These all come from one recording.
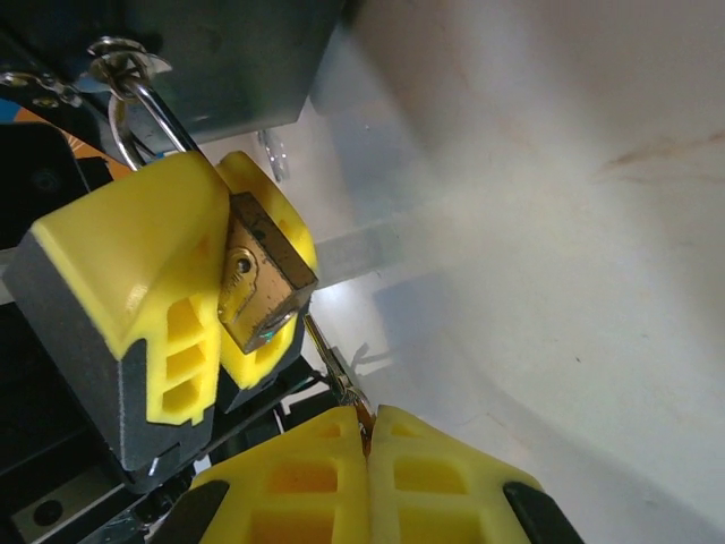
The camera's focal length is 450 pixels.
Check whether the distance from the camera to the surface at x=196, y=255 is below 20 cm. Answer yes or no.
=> Yes.
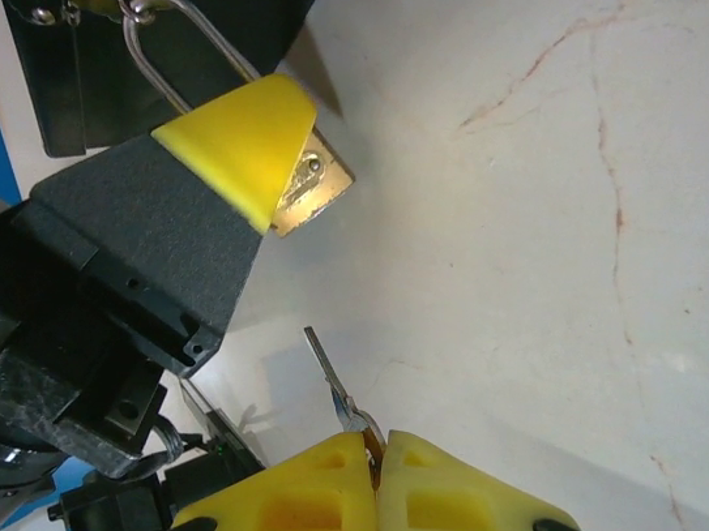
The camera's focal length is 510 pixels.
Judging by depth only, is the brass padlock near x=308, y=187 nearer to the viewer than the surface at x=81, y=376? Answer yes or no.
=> No.
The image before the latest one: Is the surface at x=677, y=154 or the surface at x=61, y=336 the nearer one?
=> The surface at x=677, y=154 is closer to the camera.
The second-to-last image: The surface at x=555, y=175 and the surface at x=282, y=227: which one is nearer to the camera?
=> The surface at x=555, y=175 is closer to the camera.
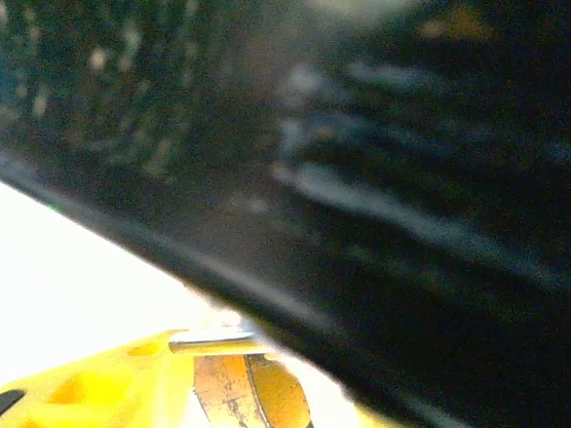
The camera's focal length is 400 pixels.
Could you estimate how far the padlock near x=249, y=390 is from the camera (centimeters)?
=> Its depth is about 9.1 cm.
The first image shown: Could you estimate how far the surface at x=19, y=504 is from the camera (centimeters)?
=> 11.2 cm or so.
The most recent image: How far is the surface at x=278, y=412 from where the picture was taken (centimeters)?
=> About 9.2 cm from the camera.
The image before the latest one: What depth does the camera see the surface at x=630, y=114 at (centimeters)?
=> Roughly 8.5 cm.
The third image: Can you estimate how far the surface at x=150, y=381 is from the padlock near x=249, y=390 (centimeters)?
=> 3.0 cm or so.
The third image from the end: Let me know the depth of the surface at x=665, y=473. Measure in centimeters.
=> Somewhere near 6.8 cm.
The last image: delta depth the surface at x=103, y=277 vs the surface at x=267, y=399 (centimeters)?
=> The surface at x=103, y=277 is farther by 4.7 cm.
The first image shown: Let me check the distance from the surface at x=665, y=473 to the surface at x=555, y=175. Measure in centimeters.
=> They're about 4.9 cm apart.
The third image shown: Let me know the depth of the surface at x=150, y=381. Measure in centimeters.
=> It's roughly 6.7 cm from the lens.
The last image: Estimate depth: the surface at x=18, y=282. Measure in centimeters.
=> I'd estimate 15.6 cm.
